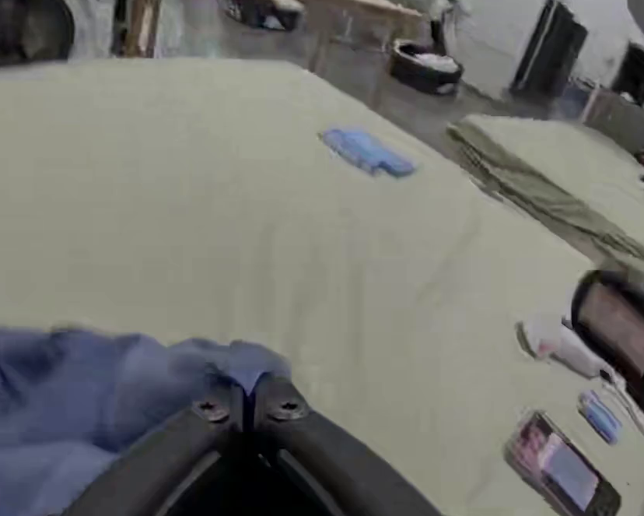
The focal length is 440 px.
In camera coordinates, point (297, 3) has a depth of 3914 millimetres.
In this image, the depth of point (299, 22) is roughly 4056 millimetres.
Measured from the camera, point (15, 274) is 327 millimetres away.
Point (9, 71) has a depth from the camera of 600 millimetres.
